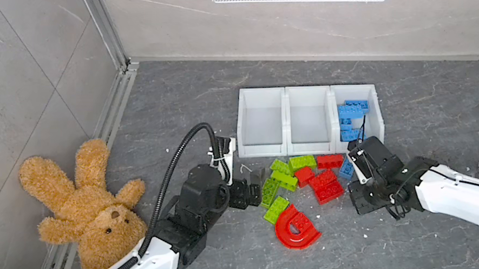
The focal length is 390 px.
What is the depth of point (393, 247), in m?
0.869
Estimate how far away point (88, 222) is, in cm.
81.8
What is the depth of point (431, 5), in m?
1.121
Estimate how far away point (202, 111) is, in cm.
111.1
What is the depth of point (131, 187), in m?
0.904
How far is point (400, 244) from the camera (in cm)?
87.6
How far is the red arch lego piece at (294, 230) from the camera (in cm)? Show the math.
True span ≈ 9.7 cm
Edge pixels: (279, 214), (310, 245)
Span in the image = √((310 - 279)² + (245 - 214)²) = 44 px
Distance = focal length × true span / span in the image = 390 × 9.7 / 44 = 86.0 cm
